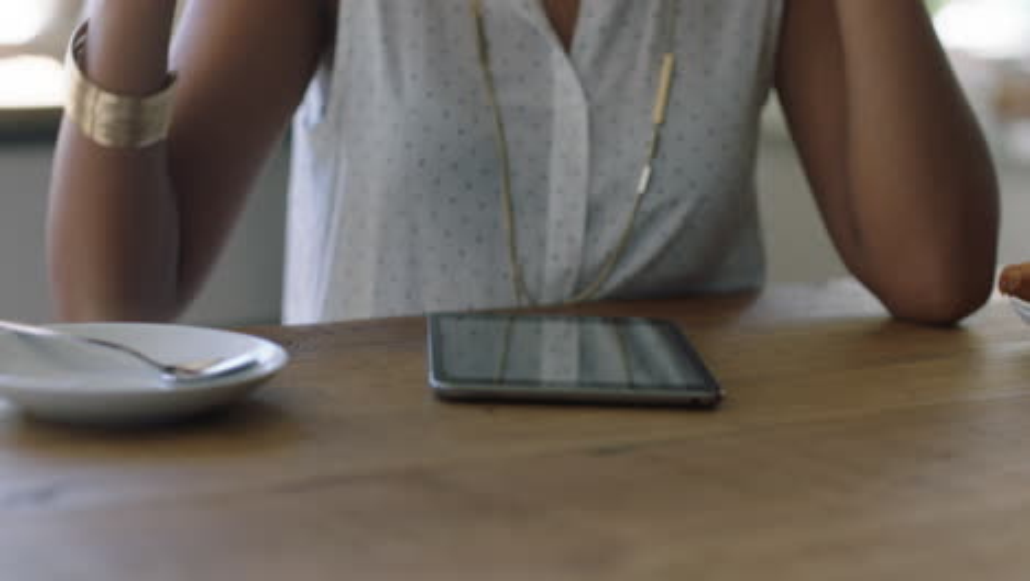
- width of the gold bracelet at (115,108)? Report lengths in centimeters.
- Approximately 7 centimeters.
- Report the longest visible dimension of the tablet at (566,359). Report lengths in centimeters.
- Around 16 centimeters, longest side.
- Find the distance between the gold bracelet at (115,108) and the camera. Report lengths in centimeters.
- Close to 146 centimeters.
- Where along the depth axis is the tablet at (566,359), counting from the camera? Report lengths in centimeters.
- It's roughly 123 centimeters from the lens.
